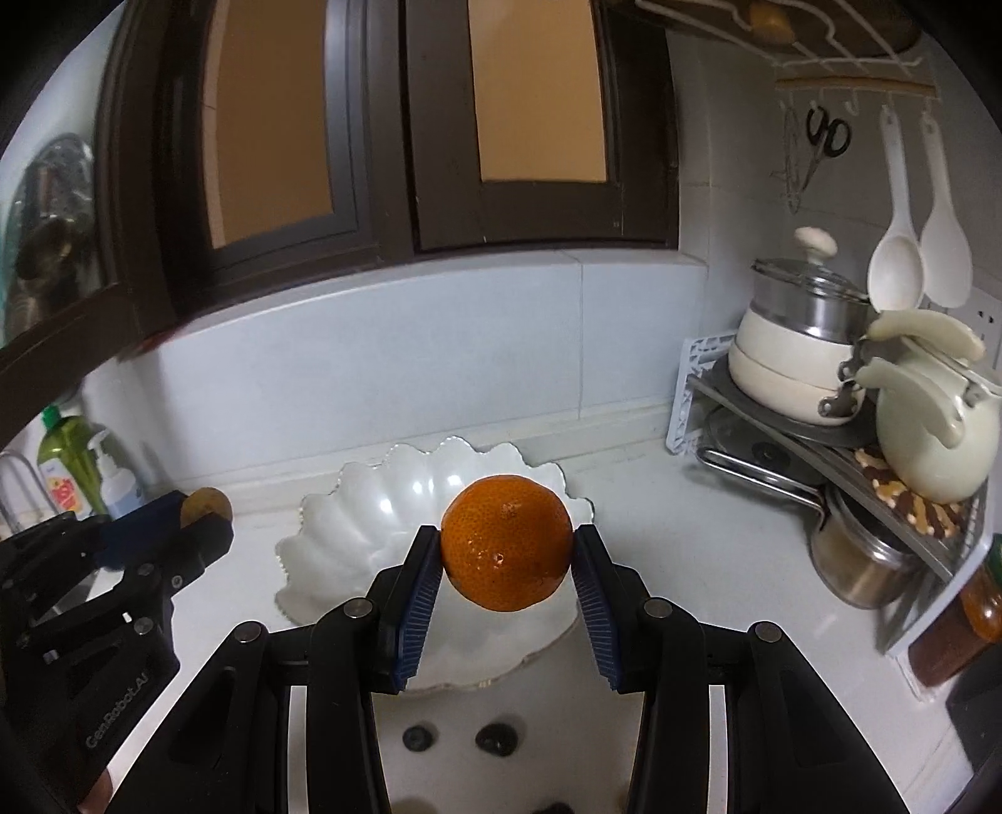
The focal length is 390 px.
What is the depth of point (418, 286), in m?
0.366
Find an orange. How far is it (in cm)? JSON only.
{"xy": [506, 542], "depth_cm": 10.7}
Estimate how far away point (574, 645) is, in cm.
28.4
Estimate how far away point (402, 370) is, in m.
0.409
